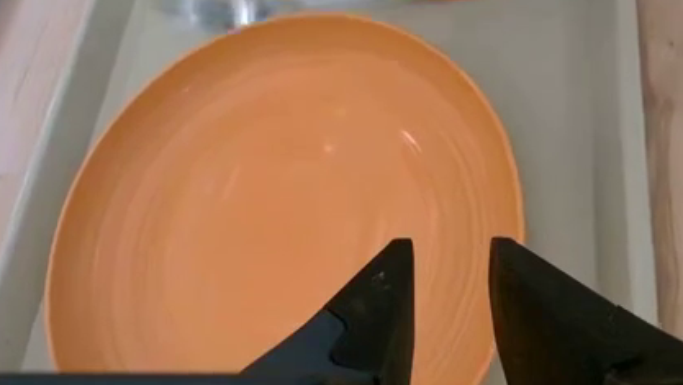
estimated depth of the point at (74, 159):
369 millimeters.
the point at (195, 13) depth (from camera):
388 millimeters.
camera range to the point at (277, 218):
303 millimeters.
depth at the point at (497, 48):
294 millimeters.
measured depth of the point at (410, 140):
283 millimeters.
